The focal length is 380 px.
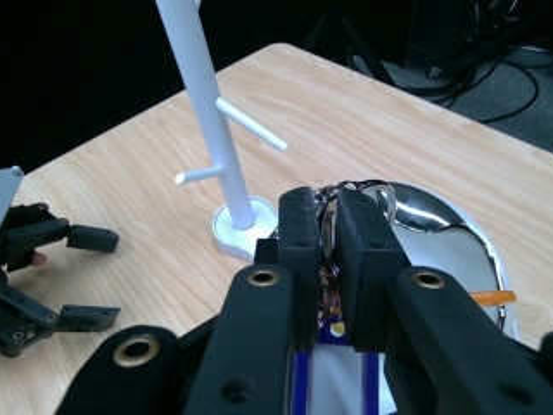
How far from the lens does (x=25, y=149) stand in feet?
2.920

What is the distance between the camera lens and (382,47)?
1.395 meters

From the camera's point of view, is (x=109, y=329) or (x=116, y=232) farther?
(x=116, y=232)

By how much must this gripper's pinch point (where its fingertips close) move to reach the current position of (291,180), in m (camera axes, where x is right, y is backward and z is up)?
(0.001, -0.271, 0.034)

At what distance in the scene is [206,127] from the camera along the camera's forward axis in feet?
0.833

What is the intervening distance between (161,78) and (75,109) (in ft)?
0.757

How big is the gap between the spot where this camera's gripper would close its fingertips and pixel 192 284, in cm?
23.1

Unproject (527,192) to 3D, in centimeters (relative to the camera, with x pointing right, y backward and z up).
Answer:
(22.4, -32.3, 1.3)

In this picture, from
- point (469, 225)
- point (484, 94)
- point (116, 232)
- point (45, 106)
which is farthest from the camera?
point (484, 94)

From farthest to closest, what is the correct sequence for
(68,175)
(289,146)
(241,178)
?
(68,175) > (289,146) > (241,178)

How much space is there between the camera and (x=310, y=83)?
1.614ft

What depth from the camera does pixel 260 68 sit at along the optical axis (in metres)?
0.539

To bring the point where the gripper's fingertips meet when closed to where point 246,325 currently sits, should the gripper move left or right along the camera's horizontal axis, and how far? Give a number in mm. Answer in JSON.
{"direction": "left", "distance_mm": 19}

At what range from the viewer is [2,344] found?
25.0cm

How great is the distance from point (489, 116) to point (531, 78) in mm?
314

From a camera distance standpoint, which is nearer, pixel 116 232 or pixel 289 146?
pixel 116 232

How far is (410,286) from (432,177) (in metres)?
0.314

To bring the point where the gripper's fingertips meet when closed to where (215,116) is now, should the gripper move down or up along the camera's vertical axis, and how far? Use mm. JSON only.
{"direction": "up", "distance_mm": 66}

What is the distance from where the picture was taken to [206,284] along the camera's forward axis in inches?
12.47

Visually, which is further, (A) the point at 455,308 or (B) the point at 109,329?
(B) the point at 109,329

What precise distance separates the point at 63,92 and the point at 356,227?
38.59 inches

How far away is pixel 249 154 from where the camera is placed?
1.371 ft

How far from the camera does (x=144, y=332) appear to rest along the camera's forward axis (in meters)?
0.062

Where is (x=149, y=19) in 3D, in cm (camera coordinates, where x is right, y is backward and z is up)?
(-31.0, -92.8, 45.9)

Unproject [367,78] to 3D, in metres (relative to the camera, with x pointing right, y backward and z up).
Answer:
(0.117, -0.479, 0.166)

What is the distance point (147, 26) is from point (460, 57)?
3.872 feet

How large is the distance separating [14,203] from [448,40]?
1.480 metres
